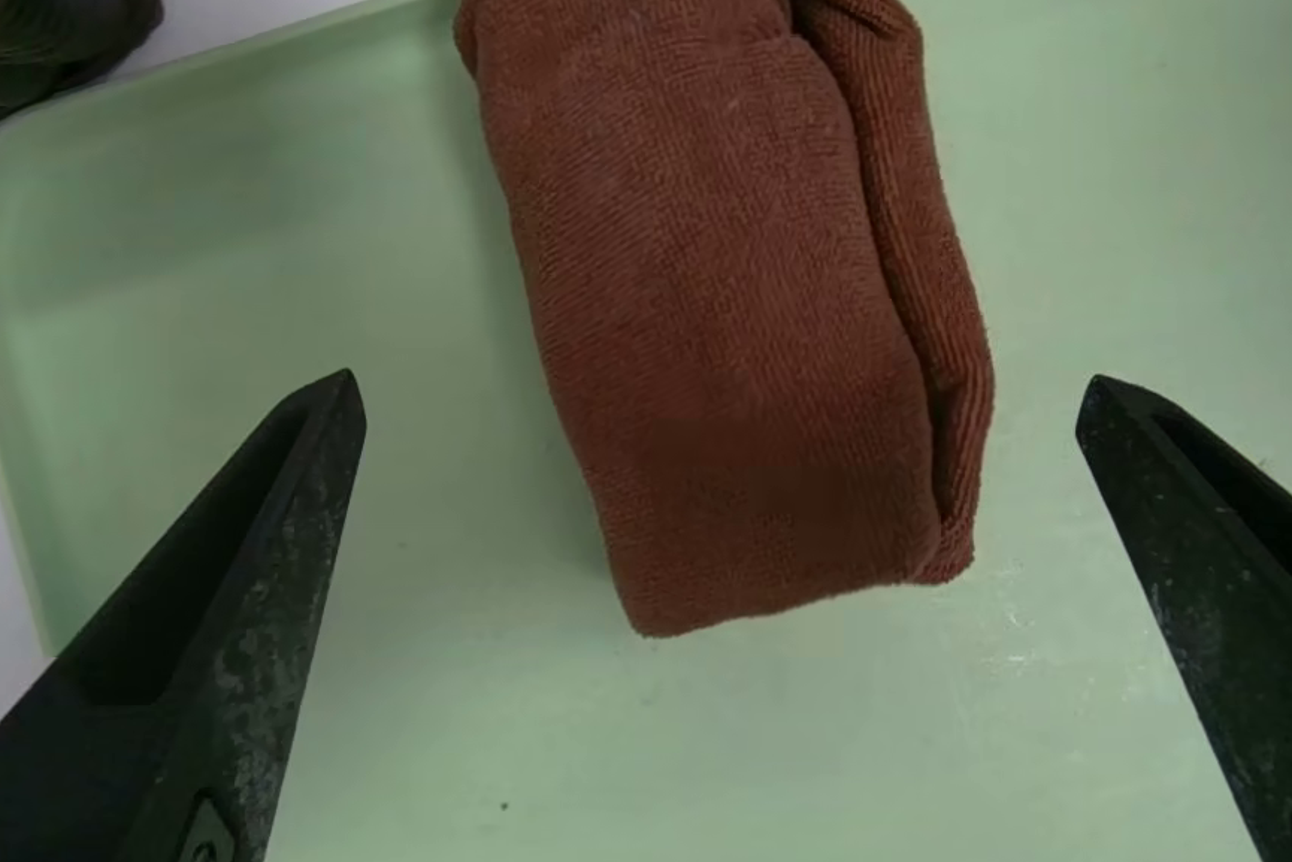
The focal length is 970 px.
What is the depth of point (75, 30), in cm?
18.6
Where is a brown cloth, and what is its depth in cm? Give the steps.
Location: (689, 36)
Endpoints: (531, 302), (944, 197)
Size in the image = √((944 − 531)² + (302 − 197)²) = 426 px
Real size ≈ 7.7 cm
Distance = focal length × real size / size in the image = 970 × 7.7 / 426 = 17.5 cm
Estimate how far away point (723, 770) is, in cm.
22.0
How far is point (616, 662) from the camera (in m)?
0.22
